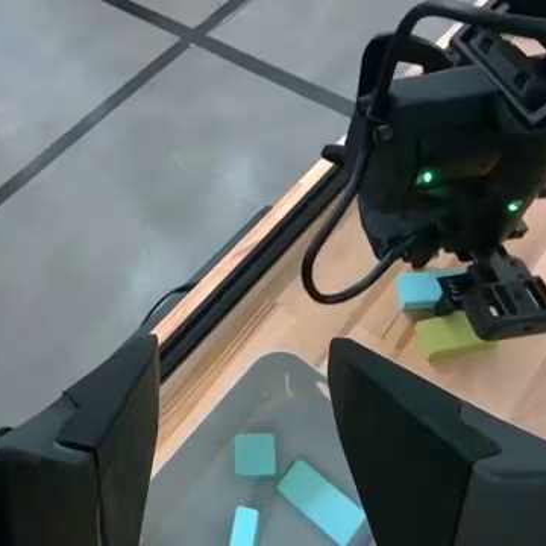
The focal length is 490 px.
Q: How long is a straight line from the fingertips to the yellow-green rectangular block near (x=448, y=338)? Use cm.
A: 34.9 centimeters
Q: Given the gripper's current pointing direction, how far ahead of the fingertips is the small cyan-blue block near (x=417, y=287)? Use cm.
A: 30.7 centimeters
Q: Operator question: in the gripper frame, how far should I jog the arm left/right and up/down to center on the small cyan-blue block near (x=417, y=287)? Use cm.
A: 16.8 centimeters to the right; 10.0 centimeters down
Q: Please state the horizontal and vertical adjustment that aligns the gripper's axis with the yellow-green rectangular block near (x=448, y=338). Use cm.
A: 18.3 centimeters to the right; 13.1 centimeters down
